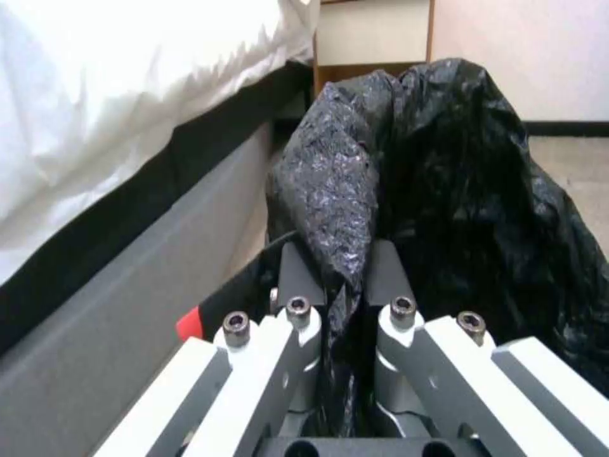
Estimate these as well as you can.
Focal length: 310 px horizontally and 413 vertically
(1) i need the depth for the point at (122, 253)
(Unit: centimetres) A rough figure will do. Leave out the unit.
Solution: 50
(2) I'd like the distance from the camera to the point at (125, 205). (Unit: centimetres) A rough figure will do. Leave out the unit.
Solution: 49
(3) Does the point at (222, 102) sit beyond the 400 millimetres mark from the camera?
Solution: yep
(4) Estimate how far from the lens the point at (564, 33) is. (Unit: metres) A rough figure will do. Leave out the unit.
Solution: 1.12
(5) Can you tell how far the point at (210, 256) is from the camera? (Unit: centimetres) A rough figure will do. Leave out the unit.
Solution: 69
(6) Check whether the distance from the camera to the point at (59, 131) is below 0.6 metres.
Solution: yep
